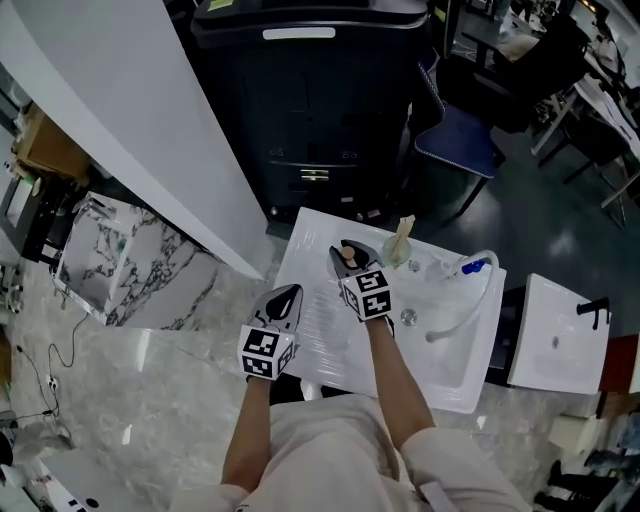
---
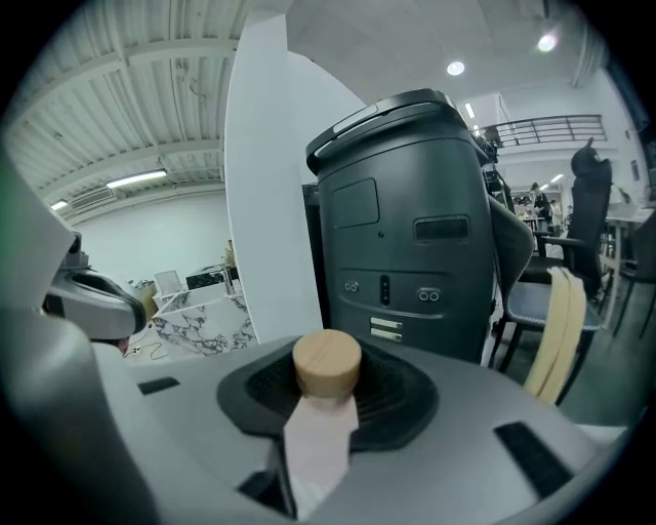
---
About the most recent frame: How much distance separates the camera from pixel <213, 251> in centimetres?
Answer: 273.5
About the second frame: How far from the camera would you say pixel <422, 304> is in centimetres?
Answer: 34.1
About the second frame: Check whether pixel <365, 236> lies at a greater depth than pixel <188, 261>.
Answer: no
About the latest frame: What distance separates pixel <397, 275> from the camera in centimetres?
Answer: 37.4
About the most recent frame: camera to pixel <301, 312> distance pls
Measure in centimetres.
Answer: 50.8
